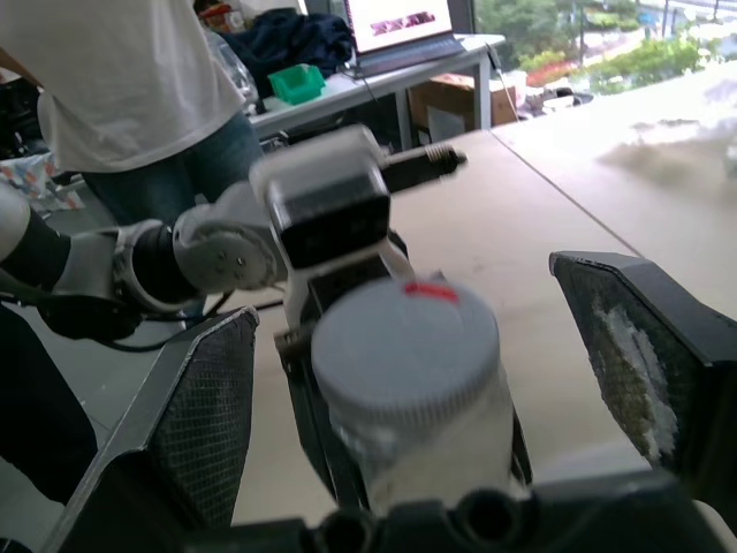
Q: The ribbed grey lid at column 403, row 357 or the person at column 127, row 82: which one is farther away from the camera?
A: person
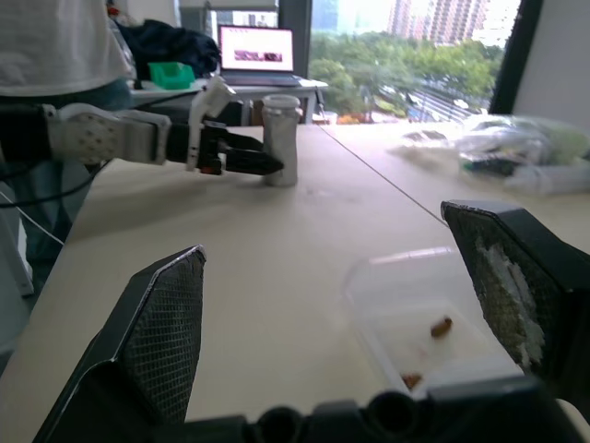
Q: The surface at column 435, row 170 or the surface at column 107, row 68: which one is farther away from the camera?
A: surface at column 107, row 68
